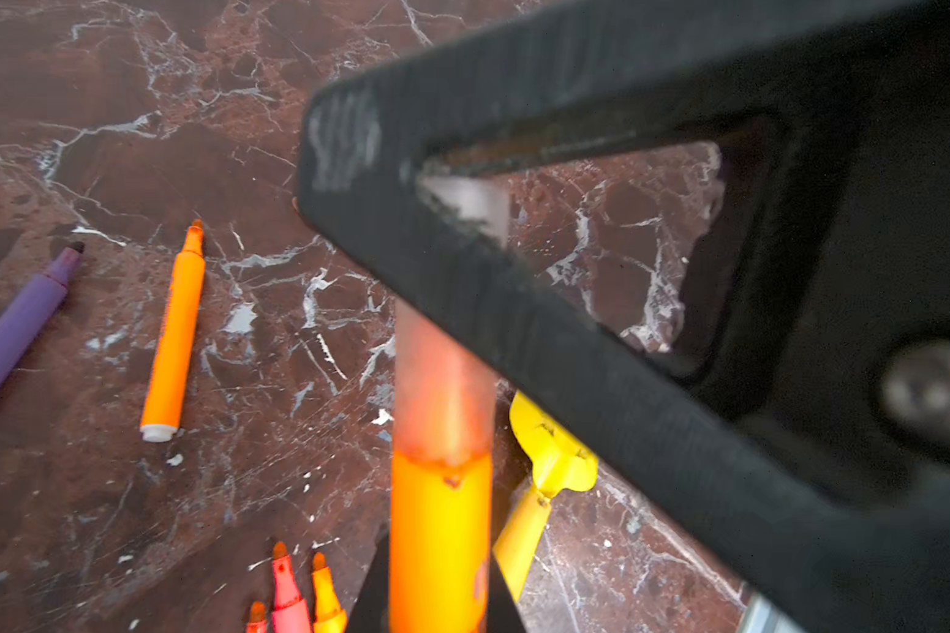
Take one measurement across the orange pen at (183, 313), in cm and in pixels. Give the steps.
Real size: about 12.1 cm
Opposite edges: (156, 441), (202, 225)
Size in the image = sqrt((202 - 156)^2 + (441 - 225)^2) = 221 px
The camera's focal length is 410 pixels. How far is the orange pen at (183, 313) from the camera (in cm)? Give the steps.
Depth = focal length * real size / size in the image = 410 * 12.1 / 221 = 22.4 cm
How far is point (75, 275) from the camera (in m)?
0.227
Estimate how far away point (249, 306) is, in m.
0.250
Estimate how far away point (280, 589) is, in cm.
19.2
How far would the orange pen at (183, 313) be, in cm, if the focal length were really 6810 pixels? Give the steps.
Depth = focal length * real size / size in the image = 6810 * 12.1 / 221 = 372.9 cm
